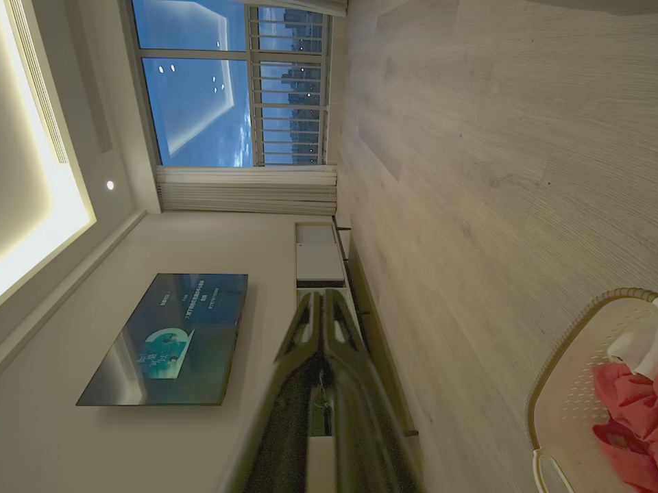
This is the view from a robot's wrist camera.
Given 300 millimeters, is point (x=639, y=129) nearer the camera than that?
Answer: nope
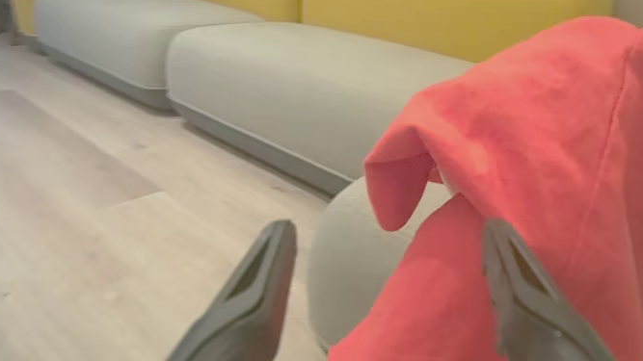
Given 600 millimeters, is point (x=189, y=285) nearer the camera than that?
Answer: nope
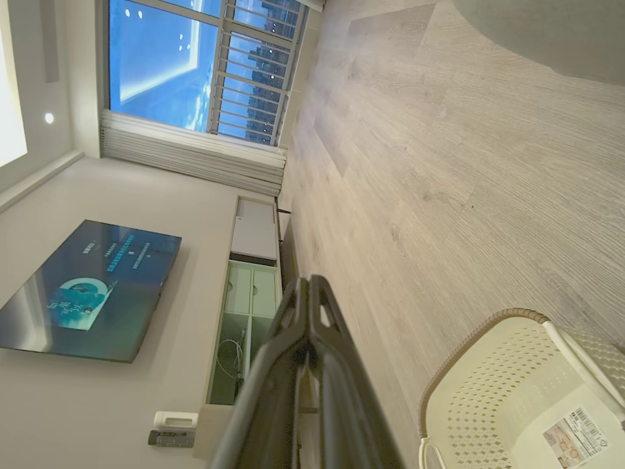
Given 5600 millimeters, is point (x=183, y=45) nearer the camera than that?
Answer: yep
